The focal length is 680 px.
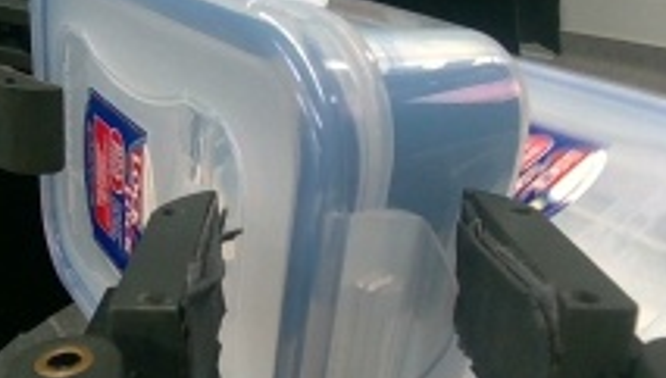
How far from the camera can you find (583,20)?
1.874 meters

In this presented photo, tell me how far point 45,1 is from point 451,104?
137 mm

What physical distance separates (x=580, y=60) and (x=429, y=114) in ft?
6.228

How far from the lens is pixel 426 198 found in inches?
3.86

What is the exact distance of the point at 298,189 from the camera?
0.281 feet

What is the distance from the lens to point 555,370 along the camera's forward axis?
0.074 m

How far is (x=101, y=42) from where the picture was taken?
164 millimetres

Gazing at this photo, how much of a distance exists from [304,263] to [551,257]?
3.0 cm

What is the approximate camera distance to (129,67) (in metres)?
0.151

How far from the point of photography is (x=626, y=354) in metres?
0.074

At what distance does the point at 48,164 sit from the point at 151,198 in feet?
0.122

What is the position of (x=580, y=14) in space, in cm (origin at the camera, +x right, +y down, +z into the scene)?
(65.2, -46.4, 186.6)

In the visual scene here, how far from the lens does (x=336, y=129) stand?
84 millimetres

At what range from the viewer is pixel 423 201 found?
9.8 cm

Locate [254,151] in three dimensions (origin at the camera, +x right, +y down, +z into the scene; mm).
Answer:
(-11, -5, 94)

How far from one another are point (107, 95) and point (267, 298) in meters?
0.095

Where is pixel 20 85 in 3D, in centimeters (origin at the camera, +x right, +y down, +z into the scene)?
(-7.4, -2.5, 15.7)
